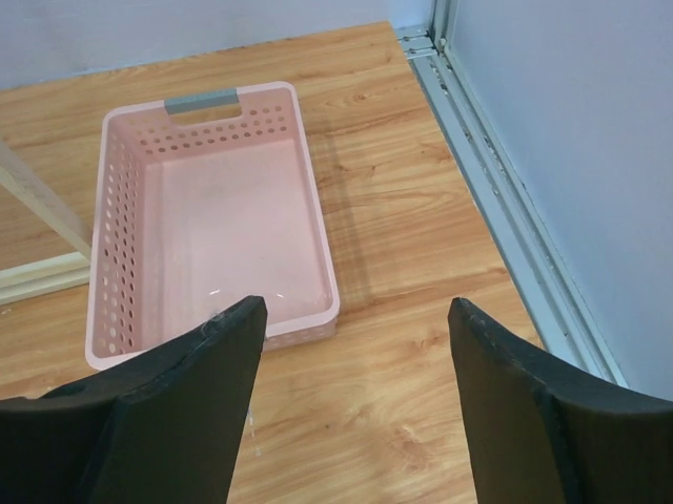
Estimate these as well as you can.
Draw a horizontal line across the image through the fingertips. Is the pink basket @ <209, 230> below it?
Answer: No.
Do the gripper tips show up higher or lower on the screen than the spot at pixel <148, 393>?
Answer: The gripper tips are higher in the image.
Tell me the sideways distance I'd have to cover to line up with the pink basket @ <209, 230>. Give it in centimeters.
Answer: Estimate: 18.1 cm left.
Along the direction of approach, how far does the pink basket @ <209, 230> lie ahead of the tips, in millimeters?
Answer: Approx. 264 mm.
